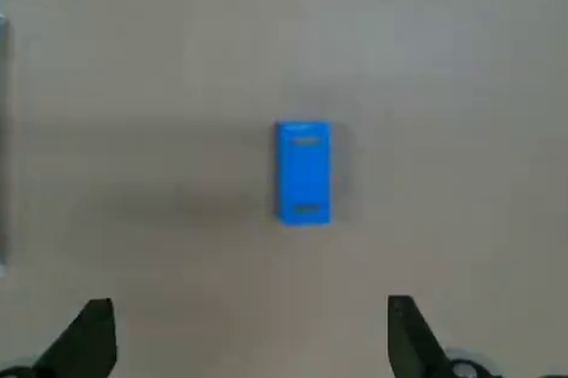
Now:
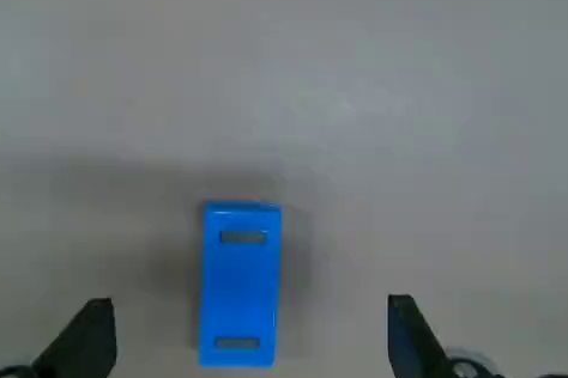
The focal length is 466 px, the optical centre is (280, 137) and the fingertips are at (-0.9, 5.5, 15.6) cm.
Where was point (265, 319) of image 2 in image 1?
[323, 194]
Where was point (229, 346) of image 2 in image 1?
[300, 211]
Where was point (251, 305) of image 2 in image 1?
[314, 187]
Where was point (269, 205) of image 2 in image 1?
[320, 121]
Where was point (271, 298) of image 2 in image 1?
[327, 180]
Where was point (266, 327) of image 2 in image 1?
[324, 198]
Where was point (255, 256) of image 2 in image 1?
[314, 154]
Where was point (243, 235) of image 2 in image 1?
[305, 141]
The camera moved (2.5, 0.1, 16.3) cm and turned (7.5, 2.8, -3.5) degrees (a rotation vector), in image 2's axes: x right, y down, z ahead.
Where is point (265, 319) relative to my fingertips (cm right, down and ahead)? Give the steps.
Same point in image 1: (323, 194)
Lens distortion: small
Without the rotation = (323, 194) rotated by (-7.5, -2.8, 3.5) degrees = (295, 259)
Shift in y = 259 - 319 = -60 px
Pixels from centre = 259 - 137 = 122 px
Depth = (focal length × move down - pixels from centre × move ahead) / shift = (466 × 0.1 - 122 × 16.3) / (-60) = (46.6 - 1988.6) / (-60) = -1942 / (-60) = 32.4 cm
Right of the camera ≈ -1.1 cm
Down from the camera ≈ 12.8 cm
From the fingertips = (right, down, depth) - fingertips = (-1.1, 12.8, 32.4) - (-0.9, 5.5, 15.6) = (-0.2, 7.3, 16.8) cm
Between the fingers? no
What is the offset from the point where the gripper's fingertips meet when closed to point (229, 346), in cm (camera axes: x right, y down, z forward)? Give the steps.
Same point in image 1: (300, 211)
Lens distortion: small
Without the rotation = (300, 211) rotated by (-7.5, -2.8, 3.5) degrees = (271, 276)
Shift in y = 276 - 346 = -70 px
Pixels from centre = 276 - 137 = 139 px
Depth = (focal length × move down - pixels from centre × move ahead) / shift = (466 × 0.1 - 139 × 16.3) / (-70) = (46.6 - 2265.7) / (-70) = -2219.1 / (-70) = 31.7 cm
Right of the camera ≈ -3.5 cm
Down from the camera ≈ 14.4 cm
From the fingertips = (right, down, depth) - fingertips = (-3.5, 14.4, 31.7) - (-0.9, 5.5, 15.6) = (-2.6, 8.9, 16.1) cm
Between the fingers? no
